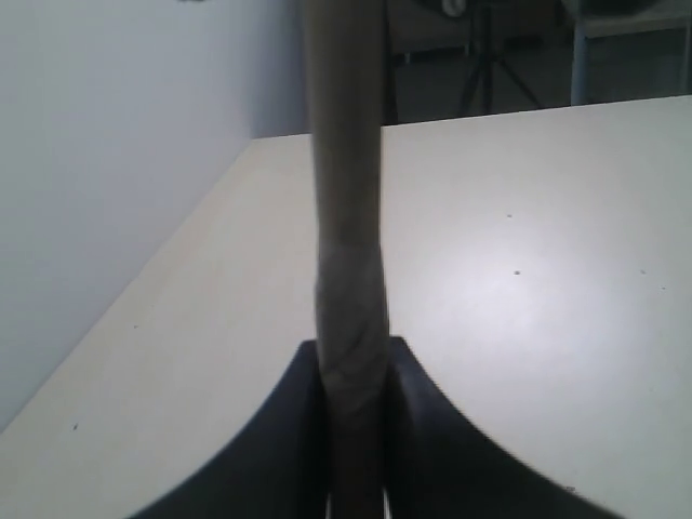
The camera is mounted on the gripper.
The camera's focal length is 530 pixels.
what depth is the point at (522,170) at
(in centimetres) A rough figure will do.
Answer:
66 cm
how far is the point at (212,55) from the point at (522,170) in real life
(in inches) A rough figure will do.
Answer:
18 in
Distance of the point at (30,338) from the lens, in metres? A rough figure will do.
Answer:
0.44 m
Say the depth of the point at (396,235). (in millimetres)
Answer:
570 mm
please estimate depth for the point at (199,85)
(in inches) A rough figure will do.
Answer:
28 in
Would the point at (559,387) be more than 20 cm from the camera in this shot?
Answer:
Yep
